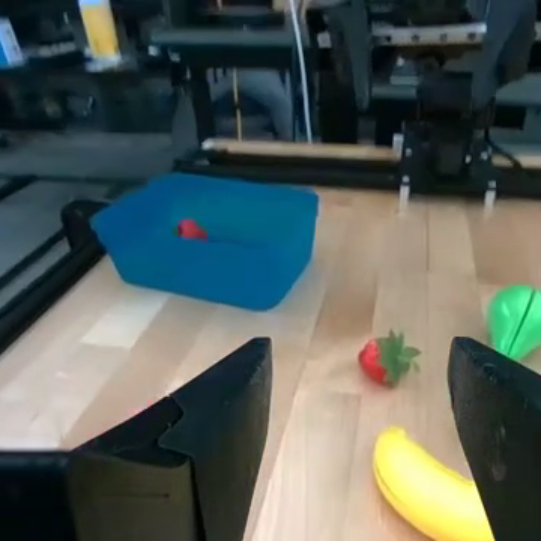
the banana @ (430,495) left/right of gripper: Right.
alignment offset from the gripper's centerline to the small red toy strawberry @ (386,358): Right 36 millimeters, down 116 millimeters.
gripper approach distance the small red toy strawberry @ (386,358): 205 millimeters.
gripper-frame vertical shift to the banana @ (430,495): Down 137 millimeters.
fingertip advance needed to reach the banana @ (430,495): 101 millimeters.
